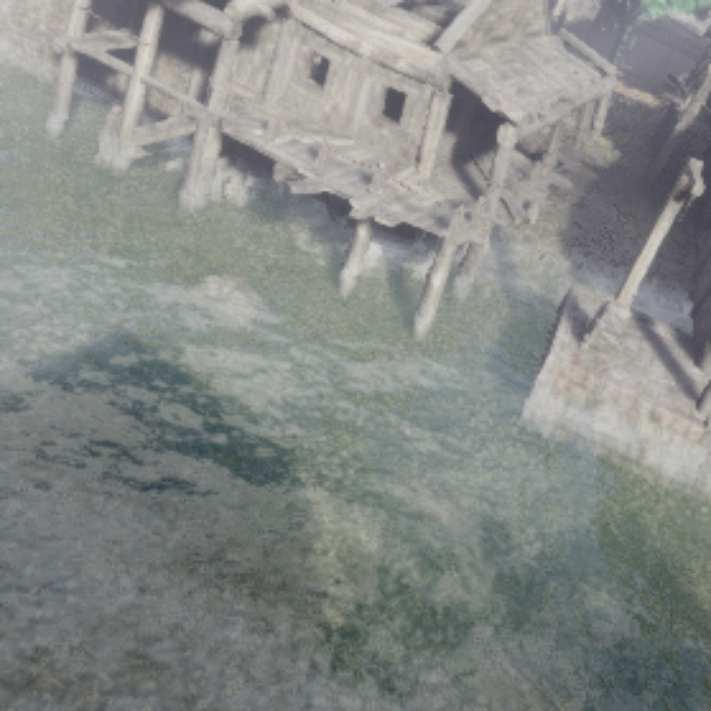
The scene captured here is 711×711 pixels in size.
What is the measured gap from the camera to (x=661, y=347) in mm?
19011

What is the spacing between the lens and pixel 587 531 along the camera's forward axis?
50.6ft

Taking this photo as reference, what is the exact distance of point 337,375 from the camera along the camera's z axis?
691 inches

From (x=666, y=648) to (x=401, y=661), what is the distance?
471 cm

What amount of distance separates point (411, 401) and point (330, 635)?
20.2 ft

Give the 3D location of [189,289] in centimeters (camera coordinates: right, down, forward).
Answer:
(-352, -157, 1878)

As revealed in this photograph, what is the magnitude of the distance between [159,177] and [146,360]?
25.5 feet

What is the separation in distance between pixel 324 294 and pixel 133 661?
10257 millimetres

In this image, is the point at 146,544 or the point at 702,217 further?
the point at 702,217

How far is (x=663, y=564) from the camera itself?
15172 mm

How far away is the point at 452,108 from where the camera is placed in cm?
2134

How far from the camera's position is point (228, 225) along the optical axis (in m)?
21.3

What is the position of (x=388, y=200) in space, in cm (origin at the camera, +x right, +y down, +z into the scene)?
(85, -378, 1933)

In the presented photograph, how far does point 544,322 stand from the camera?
20.9 metres

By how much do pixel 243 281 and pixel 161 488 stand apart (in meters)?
6.53

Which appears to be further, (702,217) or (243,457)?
(702,217)

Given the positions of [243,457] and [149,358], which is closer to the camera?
[243,457]

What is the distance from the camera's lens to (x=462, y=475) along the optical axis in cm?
1591

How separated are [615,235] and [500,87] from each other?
7687 millimetres

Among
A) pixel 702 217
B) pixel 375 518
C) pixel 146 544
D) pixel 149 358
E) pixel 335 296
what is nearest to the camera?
pixel 146 544

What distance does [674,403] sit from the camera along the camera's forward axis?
1705cm

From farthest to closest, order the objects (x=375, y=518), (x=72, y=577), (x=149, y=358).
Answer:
(x=149, y=358) > (x=375, y=518) > (x=72, y=577)

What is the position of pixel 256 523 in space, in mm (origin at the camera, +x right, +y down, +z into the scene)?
(-1452, 2564, 13751)
